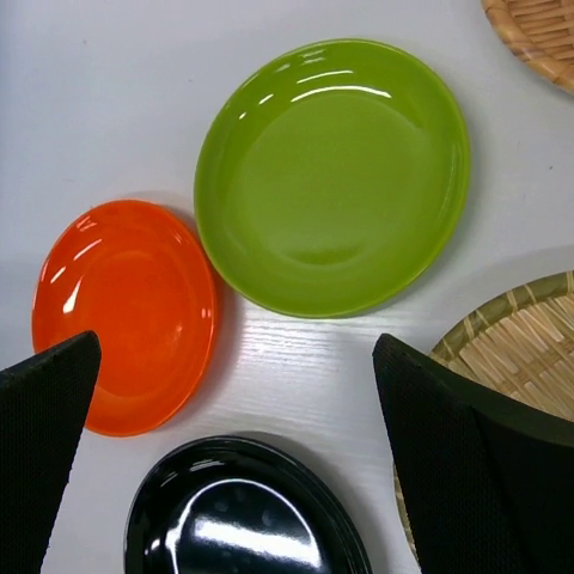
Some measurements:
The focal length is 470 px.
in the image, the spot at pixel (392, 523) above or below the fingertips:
below
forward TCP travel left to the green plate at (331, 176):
0.130 metres
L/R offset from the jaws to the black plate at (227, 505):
left 0.008 metres
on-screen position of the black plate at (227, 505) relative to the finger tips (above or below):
below
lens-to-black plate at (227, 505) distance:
0.262 metres
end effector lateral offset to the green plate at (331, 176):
right 0.048 metres
